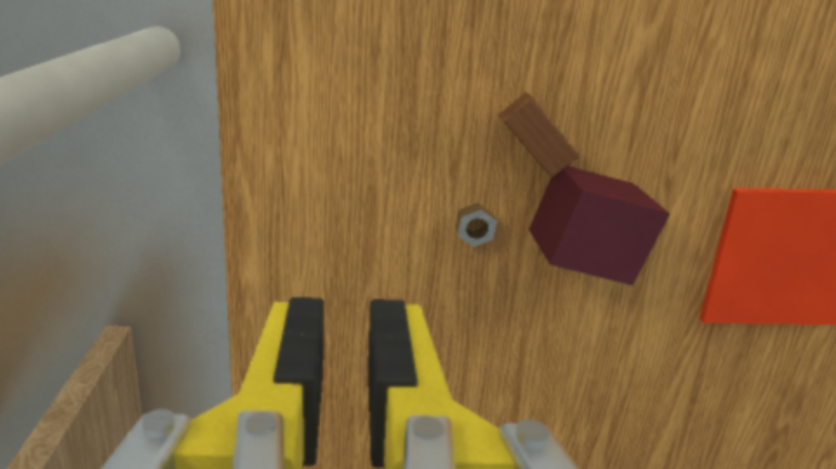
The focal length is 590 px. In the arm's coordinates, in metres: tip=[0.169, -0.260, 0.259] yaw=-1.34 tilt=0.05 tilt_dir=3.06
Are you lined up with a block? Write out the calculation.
Block: pixel (539, 134)
Where the gripper would land: (357, 78)
Error right in the image ≈ 0.122 m
Error up in the image ≈ -0.033 m
Image right, in the arm's axes = (cos(yaw), sin(yaw)) = (cos(-1.34), sin(-1.34)) = (0.229, -0.973)
Image up, in the arm's axes = (-sin(yaw), cos(yaw)) = (0.973, 0.229)
Move = error right * image right + error up * image up = 0.122 * (0.229, -0.973) + (-0.033) * (0.973, 0.229) = (-0.004, -0.126) m
Goal = tip + move = (0.169, -0.260) + (-0.004, -0.126) = (0.165, -0.386) m
Length of the move = sqrt((-0.004)^2 + (-0.126)^2) = 0.126 m
Lined up (within 0.02 m)? 0.126 >= 0.02, so no
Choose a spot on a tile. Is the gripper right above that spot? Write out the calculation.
Tile: pixel (795, 256)
Where the gripper would land: (357, 78)
Error right in the image ≈ 0.321 m
Error up in the image ≈ -0.123 m
Image right, in the arm's axes = (cos(yaw), sin(yaw)) = (cos(-1.34), sin(-1.34)) = (0.229, -0.973)
Image up, in the arm's axes = (-sin(yaw), cos(yaw)) = (0.973, 0.229)
Move = error right * image right + error up * image up = 0.321 * (0.229, -0.973) + (-0.123) * (0.973, 0.229) = (-0.046, -0.341) m
Goal = tip + move = (0.169, -0.260) + (-0.046, -0.341) = (0.123, -0.601) m
Length of the move = sqrt((-0.046)^2 + (-0.341)^2) = 0.344 m
Lined up (within 0.02 m)? 0.344 >= 0.02, so no
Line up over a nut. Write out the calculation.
Nut: pixel (480, 233)
Where the gripper would land: (357, 78)
Error right in the image ≈ 0.092 m
Error up in the image ≈ -0.111 m
Image right, in the arm's axes = (cos(yaw), sin(yaw)) = (cos(-1.34), sin(-1.34)) = (0.229, -0.973)
Image up, in the arm's axes = (-sin(yaw), cos(yaw)) = (0.973, 0.229)
Move = error right * image right + error up * image up = 0.092 * (0.229, -0.973) + (-0.111) * (0.973, 0.229) = (-0.087, -0.115) m
Goal = tip + move = (0.169, -0.260) + (-0.087, -0.115) = (0.082, -0.375) m
Length of the move = sqrt((-0.087)^2 + (-0.115)^2) = 0.144 m
Lined up before the move (within 0.02 m)? 0.144 >= 0.02, so no
